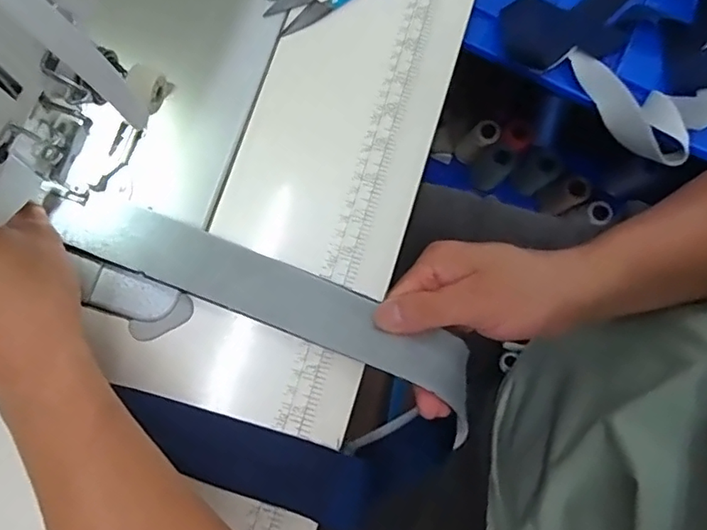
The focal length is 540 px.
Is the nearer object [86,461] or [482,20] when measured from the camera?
[86,461]

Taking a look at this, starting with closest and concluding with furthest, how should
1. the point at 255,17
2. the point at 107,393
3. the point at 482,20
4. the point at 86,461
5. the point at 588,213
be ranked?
1. the point at 86,461
2. the point at 107,393
3. the point at 255,17
4. the point at 482,20
5. the point at 588,213

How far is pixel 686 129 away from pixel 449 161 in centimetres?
50.3

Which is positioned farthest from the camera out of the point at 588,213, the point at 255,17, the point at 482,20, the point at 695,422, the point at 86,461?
the point at 588,213

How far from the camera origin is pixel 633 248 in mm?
333

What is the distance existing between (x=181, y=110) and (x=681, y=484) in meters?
0.361

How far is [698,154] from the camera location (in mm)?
677

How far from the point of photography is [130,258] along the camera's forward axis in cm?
32.3

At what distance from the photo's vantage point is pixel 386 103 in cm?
36.0

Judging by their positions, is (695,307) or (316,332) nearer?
(316,332)

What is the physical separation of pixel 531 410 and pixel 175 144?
0.326 m

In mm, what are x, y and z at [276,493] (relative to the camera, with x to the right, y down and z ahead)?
(-45, 129, 311)

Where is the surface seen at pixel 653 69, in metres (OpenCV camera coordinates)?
(0.379, -0.250, 0.710)

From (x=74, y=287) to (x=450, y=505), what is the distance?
358 mm

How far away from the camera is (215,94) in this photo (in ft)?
1.147

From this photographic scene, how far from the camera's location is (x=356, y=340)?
1.075 ft

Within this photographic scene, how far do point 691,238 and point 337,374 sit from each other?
223 mm

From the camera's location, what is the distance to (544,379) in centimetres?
42.5

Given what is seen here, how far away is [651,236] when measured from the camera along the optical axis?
338 mm

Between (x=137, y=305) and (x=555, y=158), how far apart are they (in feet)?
3.111

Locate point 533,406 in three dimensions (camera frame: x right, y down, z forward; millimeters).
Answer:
(133, 106, 428)

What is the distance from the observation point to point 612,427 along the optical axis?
343 mm

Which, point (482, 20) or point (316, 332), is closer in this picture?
point (316, 332)
